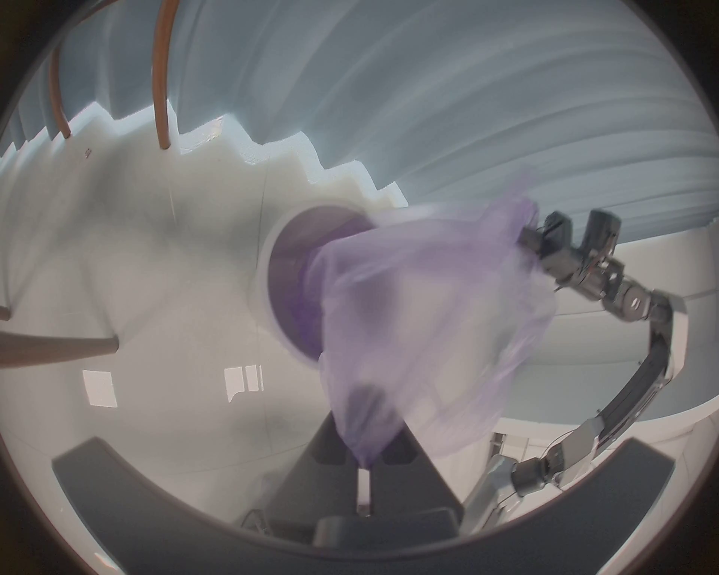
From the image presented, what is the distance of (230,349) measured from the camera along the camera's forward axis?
342 mm

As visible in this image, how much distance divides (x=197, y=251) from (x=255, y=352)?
24.0 cm

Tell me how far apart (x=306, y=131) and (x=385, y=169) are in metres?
0.28

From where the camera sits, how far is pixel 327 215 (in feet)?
0.84

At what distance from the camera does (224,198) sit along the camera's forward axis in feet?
1.17

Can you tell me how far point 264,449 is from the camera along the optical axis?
35.4 cm

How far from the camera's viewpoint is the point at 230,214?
1.200ft

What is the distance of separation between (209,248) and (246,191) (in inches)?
6.42

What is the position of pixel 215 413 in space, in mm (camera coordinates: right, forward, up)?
(-296, 301, -260)

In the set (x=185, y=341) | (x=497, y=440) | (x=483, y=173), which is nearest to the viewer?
(x=185, y=341)

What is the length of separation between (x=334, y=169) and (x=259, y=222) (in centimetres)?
32.1

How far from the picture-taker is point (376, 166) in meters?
0.58

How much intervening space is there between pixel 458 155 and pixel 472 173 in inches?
4.31

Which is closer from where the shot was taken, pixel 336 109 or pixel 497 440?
pixel 336 109

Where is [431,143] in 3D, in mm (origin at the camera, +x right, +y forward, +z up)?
(212, 458, 415)

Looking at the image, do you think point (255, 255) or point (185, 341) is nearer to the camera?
point (185, 341)

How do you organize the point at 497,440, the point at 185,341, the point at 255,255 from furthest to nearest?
the point at 497,440, the point at 255,255, the point at 185,341

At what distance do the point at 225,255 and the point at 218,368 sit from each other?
9.16 inches

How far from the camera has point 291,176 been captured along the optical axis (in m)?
0.47

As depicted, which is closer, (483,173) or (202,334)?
(202,334)

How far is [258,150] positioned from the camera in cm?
40.8

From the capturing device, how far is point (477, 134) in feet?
1.23

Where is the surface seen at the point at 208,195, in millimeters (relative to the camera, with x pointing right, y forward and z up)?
(-325, 332, 200)
